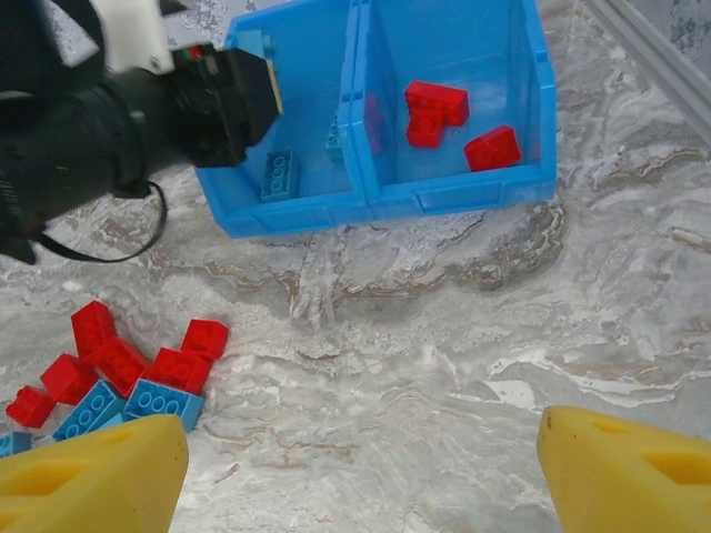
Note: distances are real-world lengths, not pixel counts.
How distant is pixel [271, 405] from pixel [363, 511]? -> 114 mm
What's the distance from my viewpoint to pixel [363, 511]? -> 312 mm
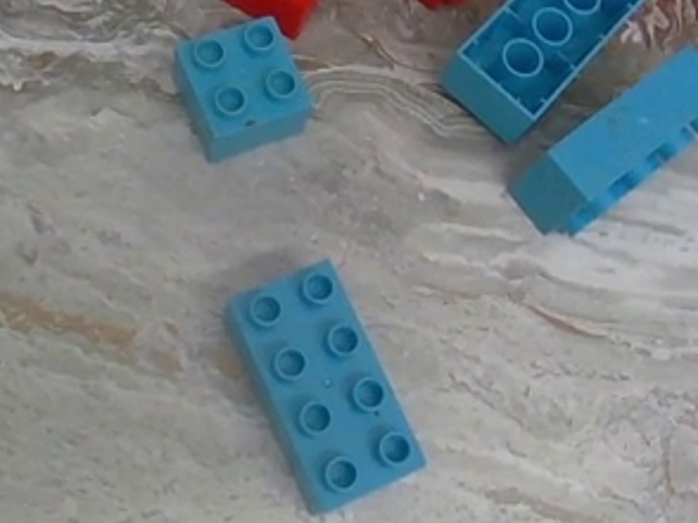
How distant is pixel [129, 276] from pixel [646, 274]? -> 163 mm
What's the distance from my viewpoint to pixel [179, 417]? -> 260 mm
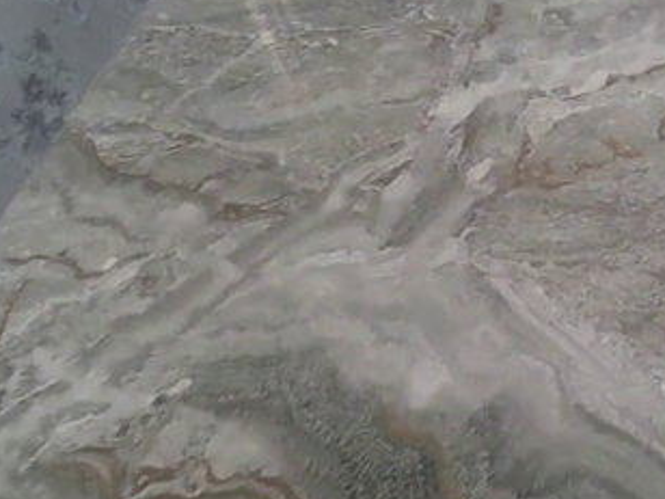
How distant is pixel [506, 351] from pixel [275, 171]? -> 113 mm
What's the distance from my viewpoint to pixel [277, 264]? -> 265 mm
